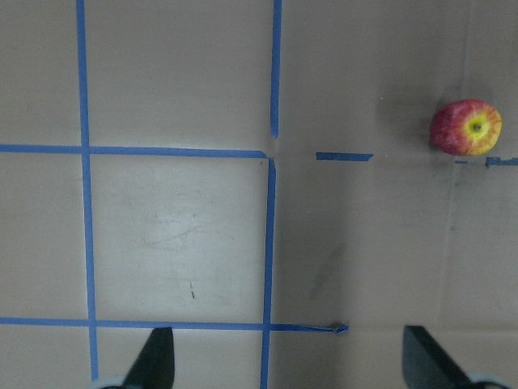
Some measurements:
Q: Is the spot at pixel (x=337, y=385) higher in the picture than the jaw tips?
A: No.
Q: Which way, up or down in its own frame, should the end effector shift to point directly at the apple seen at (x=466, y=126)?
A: Shift up.
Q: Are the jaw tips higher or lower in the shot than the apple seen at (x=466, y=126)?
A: In the shot, the jaw tips appear lower than the apple seen at (x=466, y=126).
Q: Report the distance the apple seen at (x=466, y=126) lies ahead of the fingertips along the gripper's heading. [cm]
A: 27.4 cm ahead.
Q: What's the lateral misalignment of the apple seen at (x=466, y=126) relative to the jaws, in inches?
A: Just about 8.7 in to the right.
